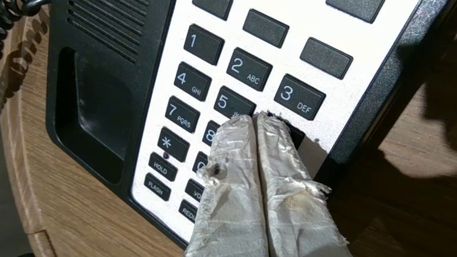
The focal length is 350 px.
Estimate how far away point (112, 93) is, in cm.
17.3
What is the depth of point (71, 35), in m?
0.162
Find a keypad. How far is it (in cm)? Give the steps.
Pixel: (250, 69)
Edges: (230, 60), (267, 79)
Size in the image = sqrt((267 - 230)**2 + (79 - 60)**2) = 42 px
Physical size ~ 1.5 cm
Depth = focal length * physical size / size in the image = 350 * 1.5 / 42 = 12.5 cm
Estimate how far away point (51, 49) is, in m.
0.172
